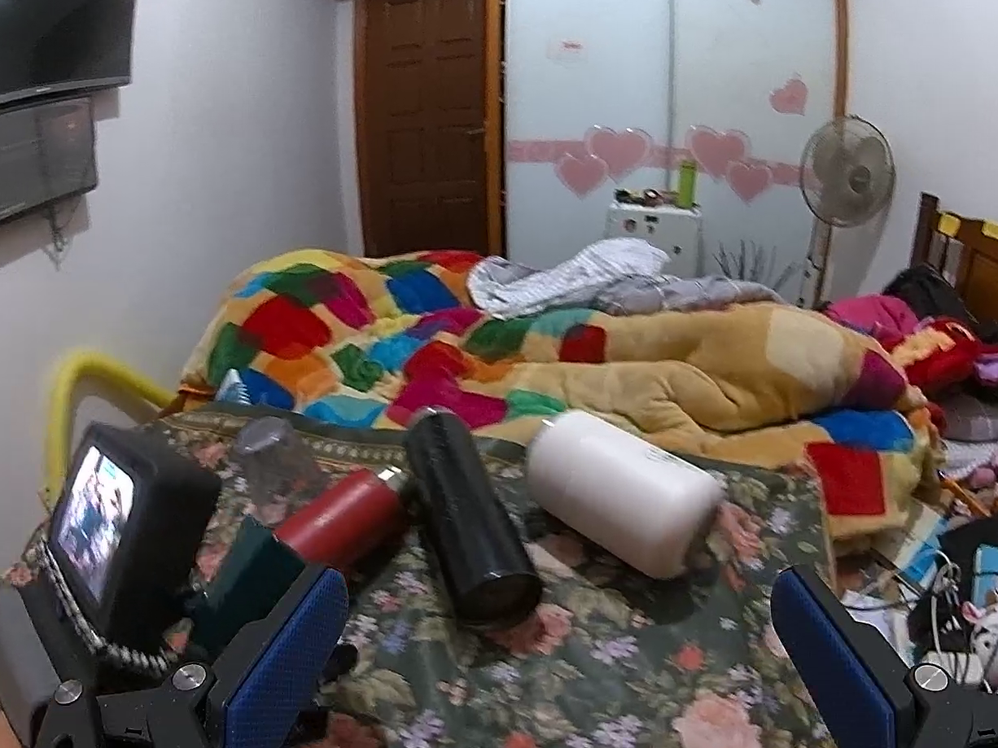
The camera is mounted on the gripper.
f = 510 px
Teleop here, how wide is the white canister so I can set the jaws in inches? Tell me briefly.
Roughly 3.1 inches.
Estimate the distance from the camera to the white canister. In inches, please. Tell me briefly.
12.9 inches or so.
